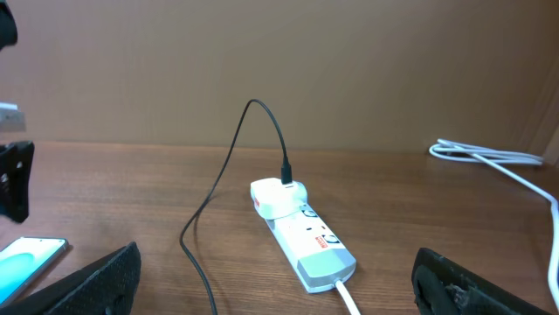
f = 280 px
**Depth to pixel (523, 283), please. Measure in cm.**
Pixel (523, 283) sits about 31.6 centimetres away.

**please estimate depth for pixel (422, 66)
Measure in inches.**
About 21.8 inches from the camera.

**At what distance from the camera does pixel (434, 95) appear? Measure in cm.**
I'd estimate 57.8 centimetres.

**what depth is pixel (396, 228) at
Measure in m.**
Approximately 0.397 metres.

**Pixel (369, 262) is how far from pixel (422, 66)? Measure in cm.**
About 41.2 centimetres.

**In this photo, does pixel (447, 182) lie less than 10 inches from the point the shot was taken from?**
nope

